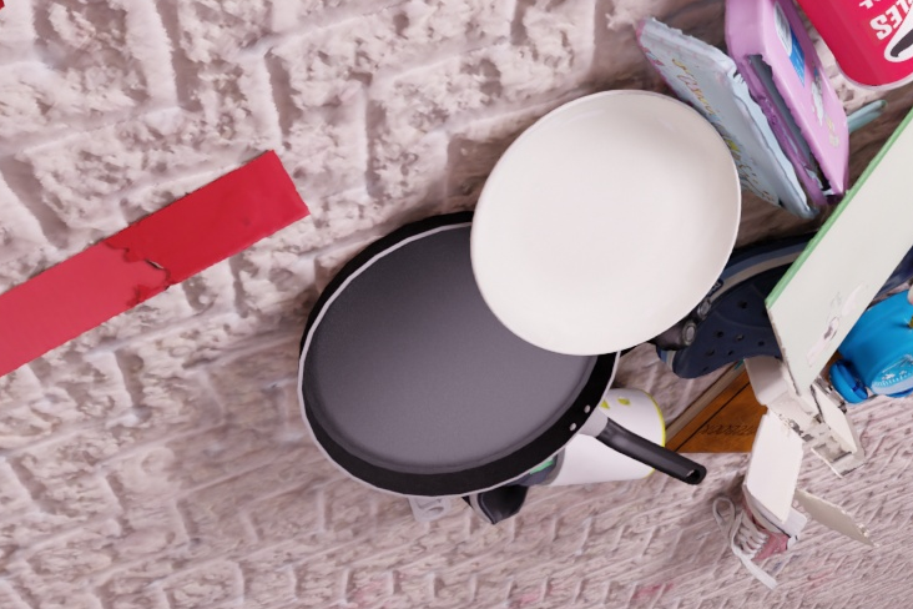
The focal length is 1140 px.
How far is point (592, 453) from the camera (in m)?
0.962
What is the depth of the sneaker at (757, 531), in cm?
137.6
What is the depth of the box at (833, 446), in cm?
100.7
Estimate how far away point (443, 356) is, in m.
0.815
